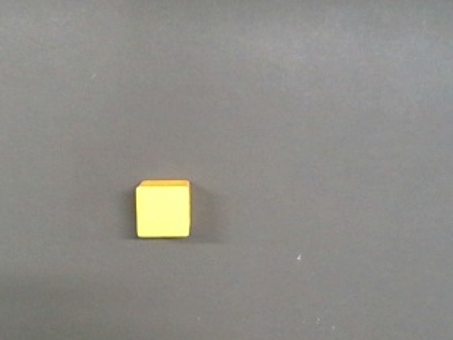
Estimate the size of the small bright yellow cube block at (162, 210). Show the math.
Real span ≈ 5.4 cm
Opposite edges: (162, 180), (162, 236)
Apparent span = 236 − 180 = 56 px
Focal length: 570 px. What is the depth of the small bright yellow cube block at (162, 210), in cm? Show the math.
Distance = focal length × real span ÷ apparent span = 570 × 5.4 ÷ 56 = 55.0 cm
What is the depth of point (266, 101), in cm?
57.6
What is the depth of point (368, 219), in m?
0.592
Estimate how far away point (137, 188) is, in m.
0.597
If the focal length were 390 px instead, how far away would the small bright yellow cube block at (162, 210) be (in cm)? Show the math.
Distance = focal length × real span ÷ apparent span = 390 × 5.4 ÷ 56 = 37.6 cm
